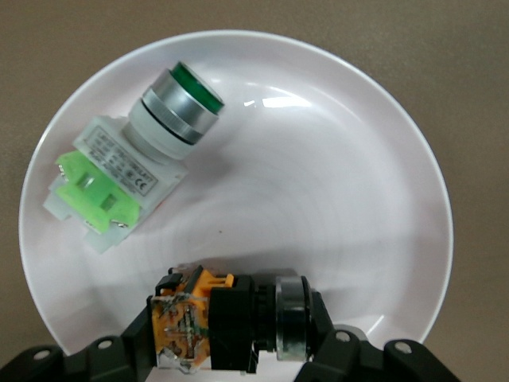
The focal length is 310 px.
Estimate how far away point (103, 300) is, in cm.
15.2
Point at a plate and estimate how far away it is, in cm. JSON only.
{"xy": [313, 181], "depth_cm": 13.6}
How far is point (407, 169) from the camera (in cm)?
12.6
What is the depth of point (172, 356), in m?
0.125
